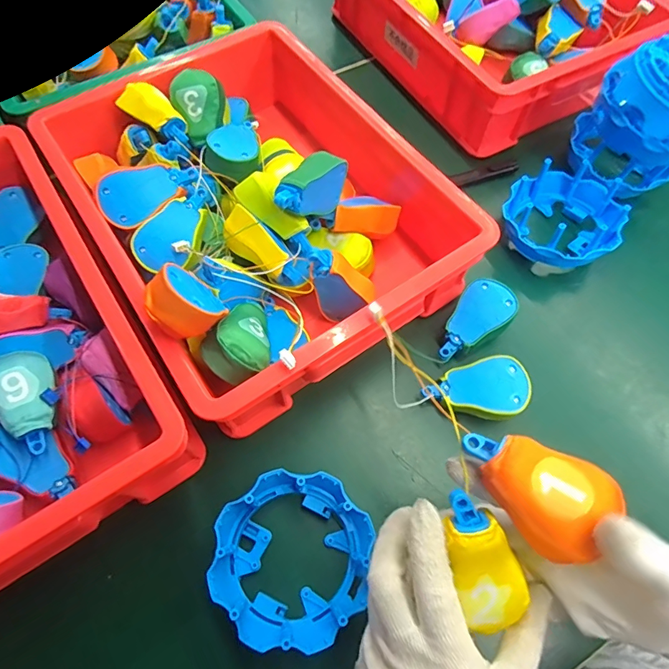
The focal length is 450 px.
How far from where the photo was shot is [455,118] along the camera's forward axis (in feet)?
1.621

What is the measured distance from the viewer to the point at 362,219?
398 mm

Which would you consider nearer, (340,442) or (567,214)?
(340,442)

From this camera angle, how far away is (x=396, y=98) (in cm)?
53.6

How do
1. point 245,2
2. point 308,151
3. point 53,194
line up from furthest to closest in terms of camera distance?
point 245,2 → point 308,151 → point 53,194

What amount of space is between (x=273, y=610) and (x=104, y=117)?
45.0 cm

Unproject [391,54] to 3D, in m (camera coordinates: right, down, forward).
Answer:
(0.068, -0.336, 0.540)

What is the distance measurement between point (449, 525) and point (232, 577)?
16.0 centimetres

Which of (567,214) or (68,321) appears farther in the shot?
(567,214)

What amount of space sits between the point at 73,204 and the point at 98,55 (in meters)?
0.218

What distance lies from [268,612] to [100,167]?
40.4 cm

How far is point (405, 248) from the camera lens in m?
0.436

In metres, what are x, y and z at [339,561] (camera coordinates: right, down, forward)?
(0.003, 0.160, 0.318)

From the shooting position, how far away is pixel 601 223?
1.437 ft

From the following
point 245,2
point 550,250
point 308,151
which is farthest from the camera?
point 245,2

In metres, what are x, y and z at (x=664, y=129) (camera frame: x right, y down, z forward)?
(0.277, -0.172, 0.377)

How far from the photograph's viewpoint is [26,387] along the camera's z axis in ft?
1.026

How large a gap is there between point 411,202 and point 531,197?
14.2 centimetres

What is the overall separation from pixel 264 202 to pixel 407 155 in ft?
0.420

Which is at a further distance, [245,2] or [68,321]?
[245,2]

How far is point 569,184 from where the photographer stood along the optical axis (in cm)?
44.6

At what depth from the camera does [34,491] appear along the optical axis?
0.311m

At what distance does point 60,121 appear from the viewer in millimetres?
405
